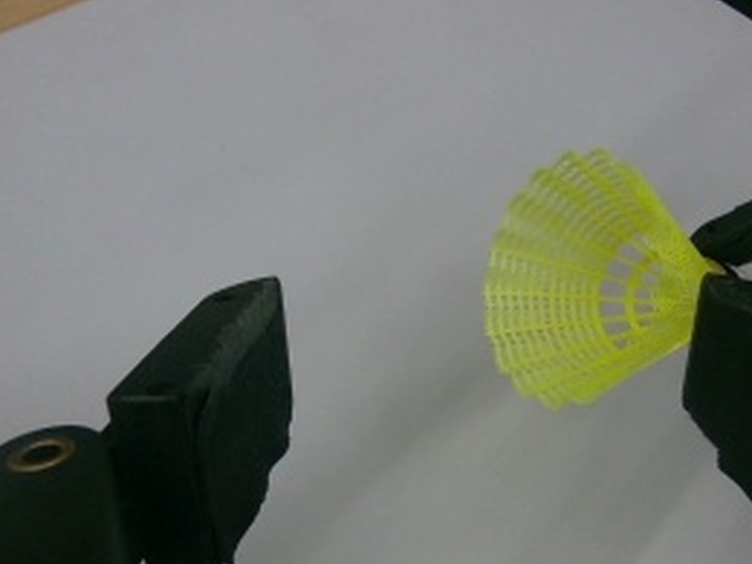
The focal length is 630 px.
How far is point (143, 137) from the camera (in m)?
0.291
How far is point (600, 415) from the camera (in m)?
0.266
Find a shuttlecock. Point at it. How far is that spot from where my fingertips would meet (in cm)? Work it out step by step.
Where the fingertips would meet: pixel (473, 317), depth ≈ 10.8 cm
Shuttlecock: pixel (585, 282), depth ≈ 18.6 cm
Forward = object depth - fingertip depth = 18.6 - 10.8 = 7.8 cm
Right of the fingertips ≈ 3.7 cm
Down from the fingertips ≈ -1.4 cm
Total distance = √(forward² + right² + down²) = √(7.8² + 3.7² + (-1.4)²) = 8.7 cm
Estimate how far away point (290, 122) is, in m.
0.311
